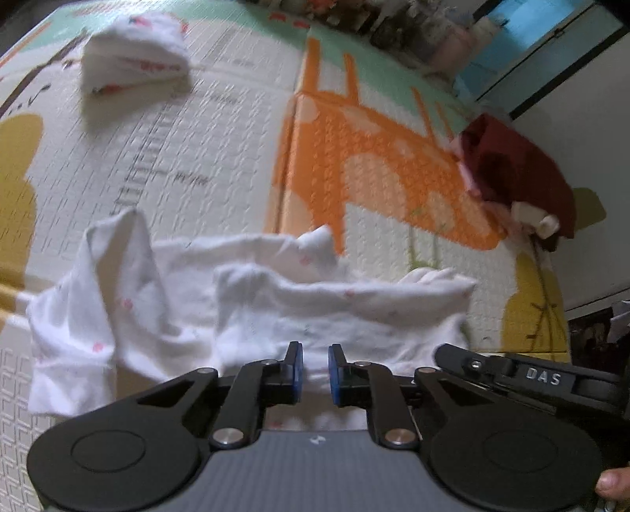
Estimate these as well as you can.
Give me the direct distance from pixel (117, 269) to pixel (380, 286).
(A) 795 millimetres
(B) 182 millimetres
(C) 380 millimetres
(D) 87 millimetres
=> B
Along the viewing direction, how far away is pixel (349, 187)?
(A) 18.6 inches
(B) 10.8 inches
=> B
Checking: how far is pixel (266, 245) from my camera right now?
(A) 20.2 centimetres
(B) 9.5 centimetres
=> A
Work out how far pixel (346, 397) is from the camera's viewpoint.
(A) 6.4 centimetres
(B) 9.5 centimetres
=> B
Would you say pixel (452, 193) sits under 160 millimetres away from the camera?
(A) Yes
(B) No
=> B
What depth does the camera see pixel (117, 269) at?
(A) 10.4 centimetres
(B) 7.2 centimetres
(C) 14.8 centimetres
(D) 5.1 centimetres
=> C
